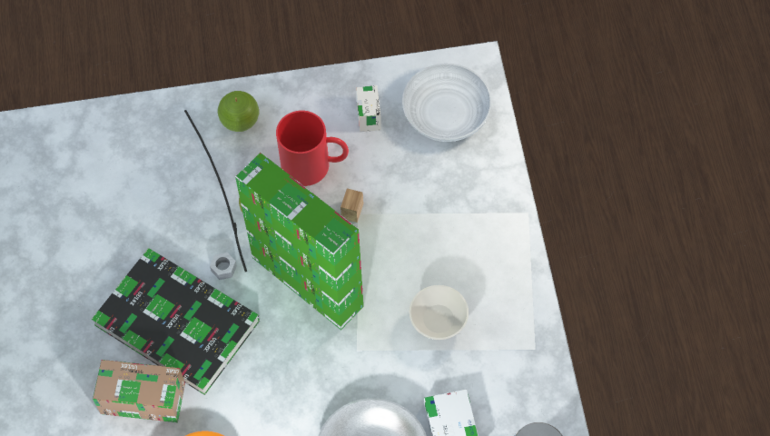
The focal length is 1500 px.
camera distance: the bowl at (x=447, y=102) less than the box at (x=301, y=240)? Format: JSON
Answer: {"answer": false}
I'd like the distance from the camera to the spot at pixel (x=510, y=87). (in meters) No need to be exact. Format: JSON
Answer: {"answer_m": 3.5}
Is it the case that the block at (x=351, y=204) is closer to the camera than the spot at pixel (x=405, y=27)? Format: JSON
Answer: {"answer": true}
Find the real distance, not the image one, between the bowl at (x=447, y=102) and the box at (x=301, y=240). (in meters) No need to be exact. Format: JSON
Answer: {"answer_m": 0.5}
Give the 3D distance separating the spot at pixel (x=343, y=144) and the block at (x=351, y=204). (in meters) No need to be exact. Format: JSON
Answer: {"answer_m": 0.1}
Please tell me the depth of the spot at pixel (x=343, y=144) as seen from the camera. (in meters) No need to be exact. Format: JSON
Answer: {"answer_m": 2.6}
For this photo, is the spot at pixel (x=466, y=375) or the spot at pixel (x=669, y=339) closer to the camera? Format: JSON
Answer: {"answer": "spot at pixel (x=466, y=375)"}
quick q: the spot at pixel (x=468, y=424) under 3 m from the cam? Format: JSON
Answer: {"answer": true}
